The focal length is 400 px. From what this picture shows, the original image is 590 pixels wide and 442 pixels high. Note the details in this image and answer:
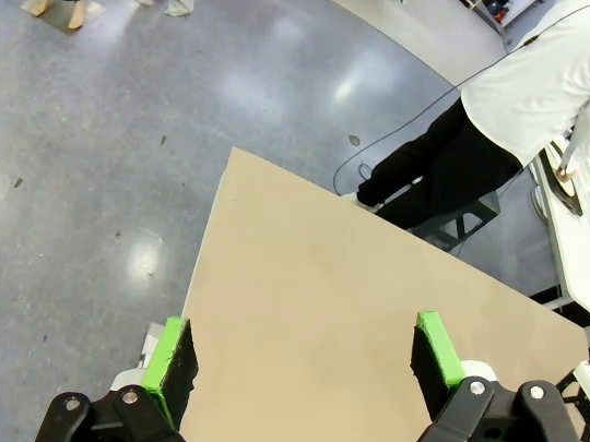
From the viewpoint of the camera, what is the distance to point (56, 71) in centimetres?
132.6

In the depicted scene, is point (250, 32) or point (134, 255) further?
point (250, 32)

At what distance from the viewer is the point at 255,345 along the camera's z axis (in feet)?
1.418

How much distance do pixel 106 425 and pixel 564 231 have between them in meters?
1.495

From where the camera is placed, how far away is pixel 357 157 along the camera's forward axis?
2.075 m

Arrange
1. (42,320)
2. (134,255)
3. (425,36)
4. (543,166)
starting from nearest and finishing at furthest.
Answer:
(42,320), (134,255), (543,166), (425,36)

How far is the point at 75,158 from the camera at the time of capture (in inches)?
48.87

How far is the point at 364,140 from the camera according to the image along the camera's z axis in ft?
7.148

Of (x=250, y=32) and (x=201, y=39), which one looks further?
(x=250, y=32)

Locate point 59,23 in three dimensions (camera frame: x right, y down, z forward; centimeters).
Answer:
(-107.4, -89.6, 142.1)

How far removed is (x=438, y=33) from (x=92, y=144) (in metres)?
3.942

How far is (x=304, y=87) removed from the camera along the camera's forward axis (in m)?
2.094

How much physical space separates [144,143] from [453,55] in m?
3.669

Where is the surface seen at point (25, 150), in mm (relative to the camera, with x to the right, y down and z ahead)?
(-940, -245, 1146)

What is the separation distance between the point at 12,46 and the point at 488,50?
573.0 centimetres

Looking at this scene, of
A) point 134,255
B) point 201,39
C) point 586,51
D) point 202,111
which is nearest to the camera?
point 586,51

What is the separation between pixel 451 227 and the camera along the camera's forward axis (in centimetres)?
226.5

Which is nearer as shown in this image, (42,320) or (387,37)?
(42,320)

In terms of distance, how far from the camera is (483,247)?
2459 mm

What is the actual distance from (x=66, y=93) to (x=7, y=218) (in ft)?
1.863

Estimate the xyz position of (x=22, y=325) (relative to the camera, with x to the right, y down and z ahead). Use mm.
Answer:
(-796, 308, 938)

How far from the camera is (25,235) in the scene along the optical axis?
1.046 meters

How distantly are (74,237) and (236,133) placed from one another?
0.835 meters
